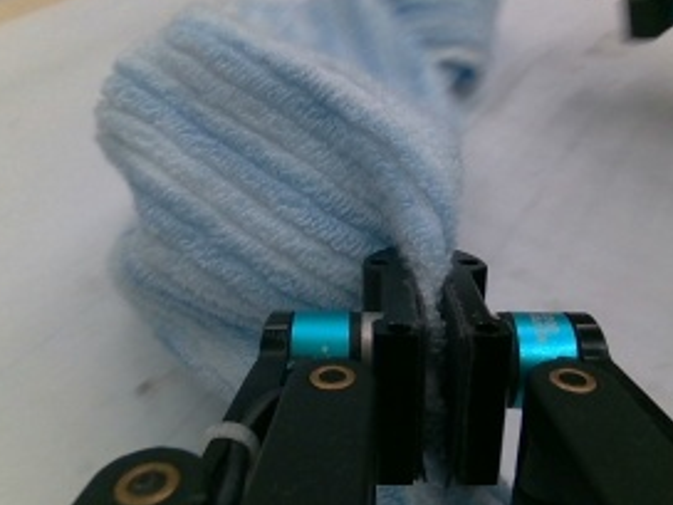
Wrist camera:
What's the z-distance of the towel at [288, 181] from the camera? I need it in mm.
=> 123 mm.
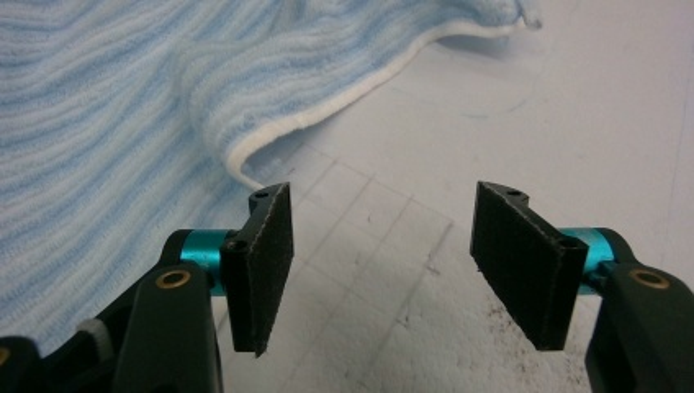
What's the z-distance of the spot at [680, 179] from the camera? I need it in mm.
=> 157 mm.
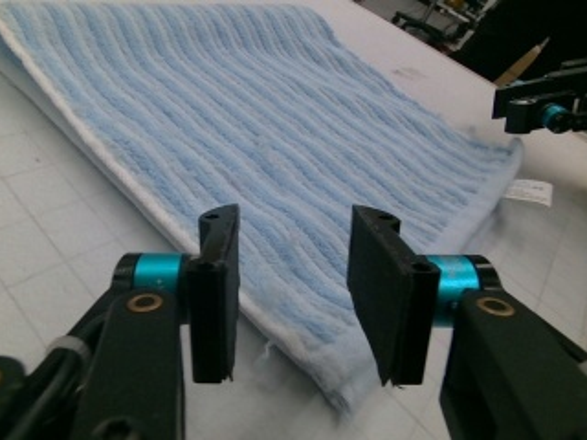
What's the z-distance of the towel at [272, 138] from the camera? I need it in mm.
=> 236 mm.
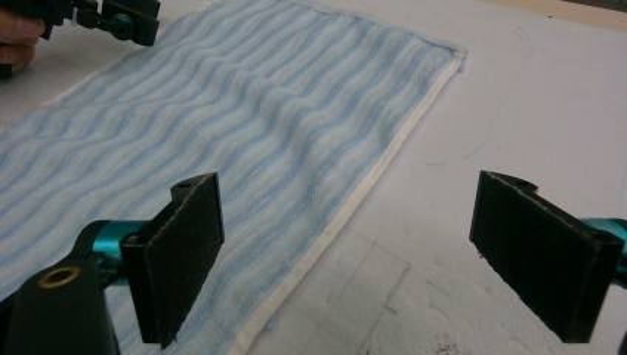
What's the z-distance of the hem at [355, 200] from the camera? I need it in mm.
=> 180 mm.
